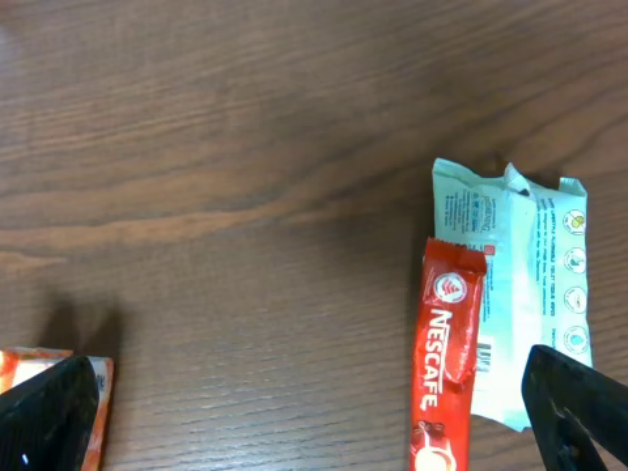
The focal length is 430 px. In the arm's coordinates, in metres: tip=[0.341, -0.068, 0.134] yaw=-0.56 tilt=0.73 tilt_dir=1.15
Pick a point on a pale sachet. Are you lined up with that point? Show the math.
Pale sachet: pixel (535, 262)
Spot straight below the gripper: (332, 373)
Offset right in the picture ≈ 0.101 m
Offset up in the picture ≈ 0.054 m
Picture right, in the arm's axes = (cos(yaw), sin(yaw)) = (cos(-0.56), sin(-0.56)) = (0.847, -0.531)
Picture up, in the arm's axes = (-sin(yaw), cos(yaw)) = (0.531, 0.847)
Move = offset right × picture right + offset up × picture up = 0.101 × (0.847, -0.531) + 0.054 × (0.531, 0.847) = (0.114, -0.008) m
New position = tip + move = (0.341, -0.068) + (0.114, -0.008) = (0.455, -0.076) m
Distance to move = √(0.114² + (-0.008)²) = 0.114 m
Lined up (within 0.02 m)? 0.114 ≥ 0.02, so no
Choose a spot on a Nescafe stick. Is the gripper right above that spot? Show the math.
Nescafe stick: pixel (446, 353)
Spot straight below the gripper: (332, 373)
Offset right in the picture ≈ 0.055 m
Offset up in the picture ≈ 0.010 m
Picture right, in the arm's axes = (cos(yaw), sin(yaw)) = (cos(-0.56), sin(-0.56)) = (0.847, -0.531)
Picture up, in the arm's axes = (-sin(yaw), cos(yaw)) = (0.531, 0.847)
Move = offset right × picture right + offset up × picture up = 0.055 × (0.847, -0.531) + 0.010 × (0.531, 0.847) = (0.052, -0.021) m
New position = tip + move = (0.341, -0.068) + (0.052, -0.021) = (0.393, -0.089) m
Distance to move = √(0.052² + (-0.021)²) = 0.056 m
Lined up (within 0.02 m)? 0.056 ≥ 0.02, so no
